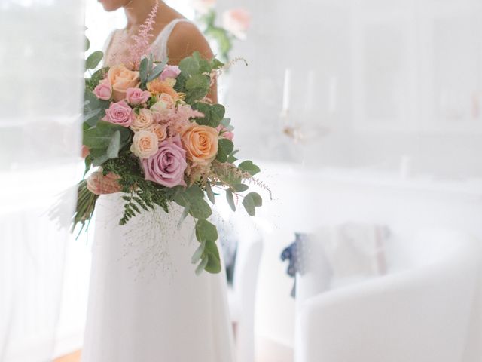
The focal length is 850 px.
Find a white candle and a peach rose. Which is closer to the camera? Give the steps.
White candle: at (287, 90), depth: about 325.5 cm
Peach rose: at (200, 143), depth: about 185.1 cm
Comparison: 185.1 < 325.5
Closer: peach rose
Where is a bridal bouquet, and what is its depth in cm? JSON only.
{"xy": [163, 144], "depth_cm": 184.3}
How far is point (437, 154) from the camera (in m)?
2.773
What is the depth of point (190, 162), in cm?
188.4
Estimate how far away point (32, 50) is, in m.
1.630
